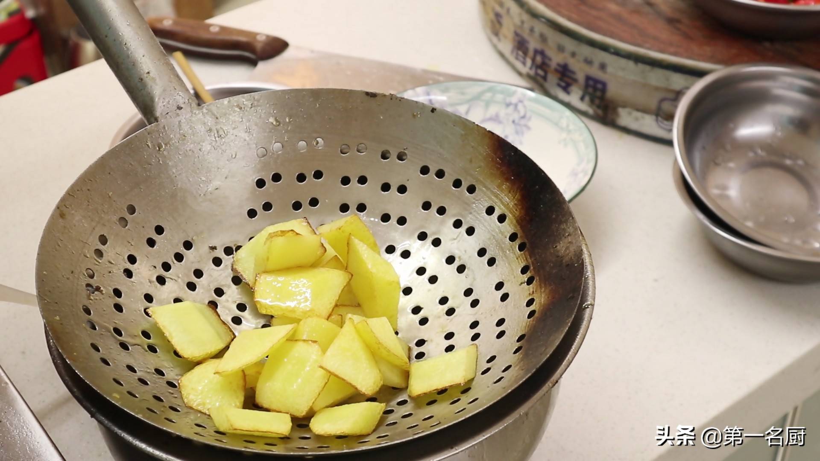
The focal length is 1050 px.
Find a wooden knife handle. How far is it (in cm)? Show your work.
Position in the image: (215, 39)
Edge pixels: (151, 30), (282, 51)
Apparent span = √((282 - 151)² + (51 - 30)²) = 133 px
Actual span ≈ 11.3 cm
Depth = focal length · actual span / apparent span = 1050 · 11.3 / 133 = 89.2 cm
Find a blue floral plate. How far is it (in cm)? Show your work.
Position in the image: (523, 125)
Edge pixels: (408, 89), (595, 163)
Apparent span = √((595 - 408)² + (163 - 89)²) = 201 px
Actual span ≈ 15.0 cm
Depth = focal length · actual span / apparent span = 1050 · 15.0 / 201 = 78.4 cm
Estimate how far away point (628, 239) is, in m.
0.75
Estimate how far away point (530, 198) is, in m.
0.60
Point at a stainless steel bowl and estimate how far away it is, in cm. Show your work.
Position in the image: (213, 90)
Edge pixels: (108, 146), (288, 87)
Apparent span = √((288 - 108)² + (146 - 87)²) = 189 px
Actual span ≈ 14.5 cm
Depth = focal length · actual span / apparent span = 1050 · 14.5 / 189 = 80.6 cm
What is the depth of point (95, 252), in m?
0.59
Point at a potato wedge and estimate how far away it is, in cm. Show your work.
Position in the image: (299, 291)
Edge pixels: (253, 297), (347, 283)
Apparent span = √((347 - 253)² + (297 - 283)²) = 95 px
Actual span ≈ 5.4 cm
Depth = focal length · actual span / apparent span = 1050 · 5.4 / 95 = 59.7 cm
